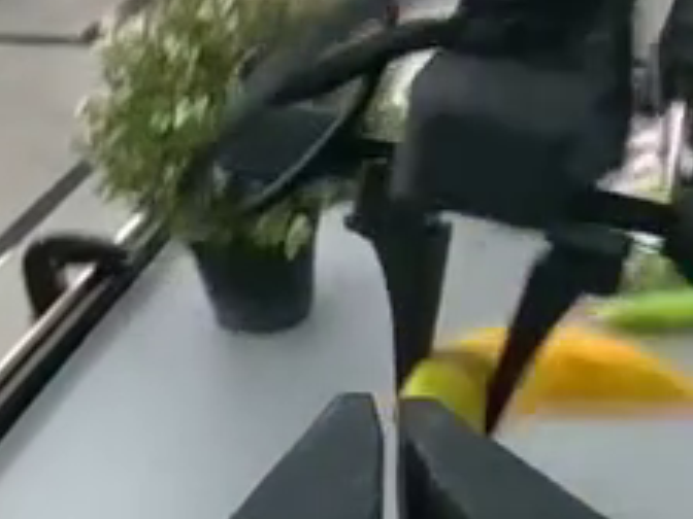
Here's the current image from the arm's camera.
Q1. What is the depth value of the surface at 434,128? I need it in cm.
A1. approx. 27.5 centimetres

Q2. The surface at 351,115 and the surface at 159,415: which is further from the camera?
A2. the surface at 159,415

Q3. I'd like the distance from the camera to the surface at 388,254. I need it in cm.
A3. approx. 32.5 centimetres

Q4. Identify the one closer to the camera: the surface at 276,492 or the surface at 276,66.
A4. the surface at 276,492

